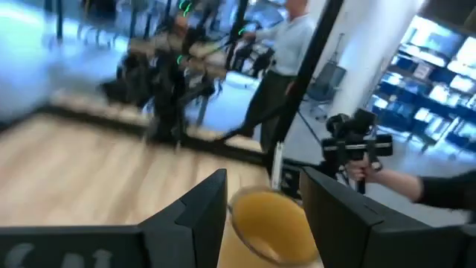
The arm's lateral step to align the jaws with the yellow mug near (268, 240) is 1.1 in to the right.
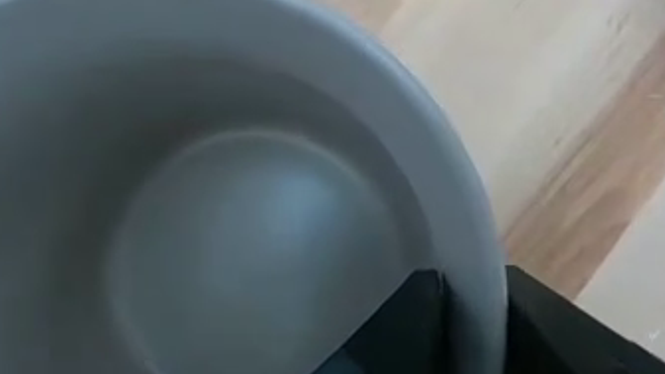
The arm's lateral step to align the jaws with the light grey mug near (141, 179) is 3.1 in to the left.
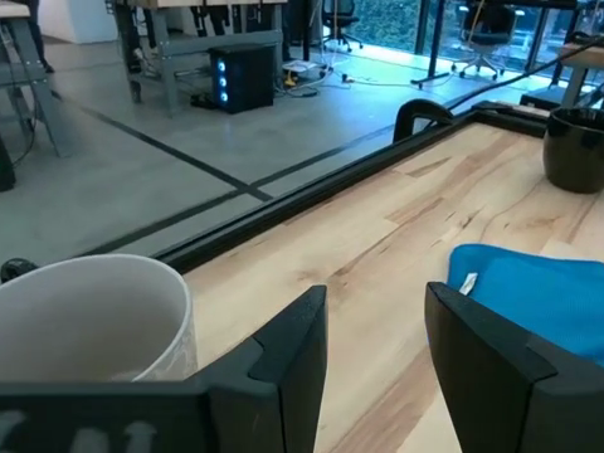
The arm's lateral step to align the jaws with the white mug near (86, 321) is 6.0 in to the left.
